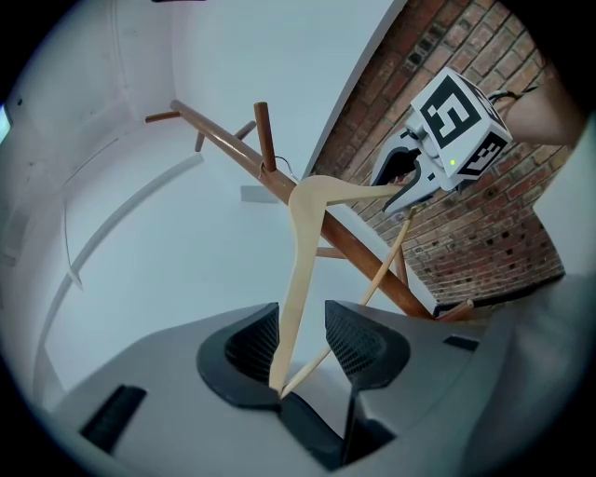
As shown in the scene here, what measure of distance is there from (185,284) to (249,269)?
0.319m

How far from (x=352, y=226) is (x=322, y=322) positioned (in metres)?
0.537

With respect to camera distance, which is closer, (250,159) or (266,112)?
(266,112)

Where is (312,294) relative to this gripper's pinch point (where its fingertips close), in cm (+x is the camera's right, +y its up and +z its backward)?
(5.6, -23.8, -56.3)

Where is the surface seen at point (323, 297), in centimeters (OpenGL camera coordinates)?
(12.1, -30.9, -67.5)

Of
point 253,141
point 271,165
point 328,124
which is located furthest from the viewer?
point 253,141

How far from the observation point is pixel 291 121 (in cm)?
47.8

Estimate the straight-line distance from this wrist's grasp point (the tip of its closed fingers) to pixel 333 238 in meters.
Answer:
0.101

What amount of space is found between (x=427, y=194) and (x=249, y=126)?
12.77 inches

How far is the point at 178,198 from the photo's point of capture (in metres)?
0.673

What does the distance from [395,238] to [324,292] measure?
49.2 cm

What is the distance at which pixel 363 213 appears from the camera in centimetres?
74.9

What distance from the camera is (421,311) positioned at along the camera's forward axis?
0.175 metres

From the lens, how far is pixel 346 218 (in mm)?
770

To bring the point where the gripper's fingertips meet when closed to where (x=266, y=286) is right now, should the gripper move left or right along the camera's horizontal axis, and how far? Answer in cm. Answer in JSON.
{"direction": "left", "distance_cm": 16.5}

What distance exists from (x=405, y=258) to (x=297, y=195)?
2.903ft

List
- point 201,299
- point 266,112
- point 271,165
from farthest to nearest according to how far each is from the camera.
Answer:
point 201,299, point 271,165, point 266,112

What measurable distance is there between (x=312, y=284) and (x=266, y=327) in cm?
64.5

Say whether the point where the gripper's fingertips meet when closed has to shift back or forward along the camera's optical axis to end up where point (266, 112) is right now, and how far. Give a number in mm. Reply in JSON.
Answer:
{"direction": "forward", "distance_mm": 29}

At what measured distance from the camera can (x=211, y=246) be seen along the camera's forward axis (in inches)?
25.23

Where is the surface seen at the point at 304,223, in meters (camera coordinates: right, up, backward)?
(0.005, 0.014, -0.139)

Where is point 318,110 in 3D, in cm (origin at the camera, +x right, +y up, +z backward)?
(6.7, 44.2, -39.1)

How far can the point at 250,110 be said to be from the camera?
0.540m

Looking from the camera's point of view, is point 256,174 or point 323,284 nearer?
point 256,174

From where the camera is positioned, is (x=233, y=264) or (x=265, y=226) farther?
(x=265, y=226)

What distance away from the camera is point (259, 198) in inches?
30.95

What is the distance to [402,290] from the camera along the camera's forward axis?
180 millimetres
